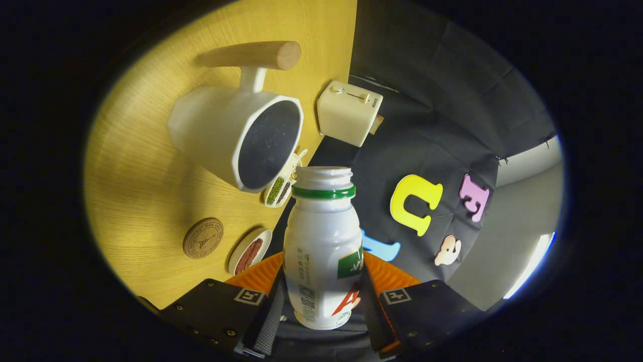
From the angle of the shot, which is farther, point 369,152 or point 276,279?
point 369,152

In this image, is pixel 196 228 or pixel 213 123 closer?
pixel 213 123

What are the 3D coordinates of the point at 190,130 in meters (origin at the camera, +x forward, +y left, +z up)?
(0.084, 0.100, 0.048)

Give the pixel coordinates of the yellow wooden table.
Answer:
[135,176]

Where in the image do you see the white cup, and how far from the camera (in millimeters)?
(236, 136), 74 millimeters

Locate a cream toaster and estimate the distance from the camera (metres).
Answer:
(349, 111), 0.375 metres

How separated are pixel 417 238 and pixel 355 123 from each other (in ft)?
2.46

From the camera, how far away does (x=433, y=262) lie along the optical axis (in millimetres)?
752

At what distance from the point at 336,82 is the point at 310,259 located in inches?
18.63

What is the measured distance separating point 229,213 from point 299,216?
0.26 m

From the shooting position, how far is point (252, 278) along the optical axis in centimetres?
8.4

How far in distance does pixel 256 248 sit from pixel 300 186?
40.9 centimetres

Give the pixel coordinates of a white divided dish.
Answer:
[282,183]

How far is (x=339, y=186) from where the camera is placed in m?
0.09

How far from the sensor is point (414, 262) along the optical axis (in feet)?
2.48

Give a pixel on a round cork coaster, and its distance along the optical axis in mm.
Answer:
[203,238], 200 mm

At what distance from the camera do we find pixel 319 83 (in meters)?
0.36

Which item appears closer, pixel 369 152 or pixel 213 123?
pixel 213 123

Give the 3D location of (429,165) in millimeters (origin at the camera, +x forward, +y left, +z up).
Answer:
(764, -575, 136)

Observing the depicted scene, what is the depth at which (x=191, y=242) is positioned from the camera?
0.17m

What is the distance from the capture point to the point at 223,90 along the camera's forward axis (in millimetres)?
89

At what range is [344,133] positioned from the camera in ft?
1.62
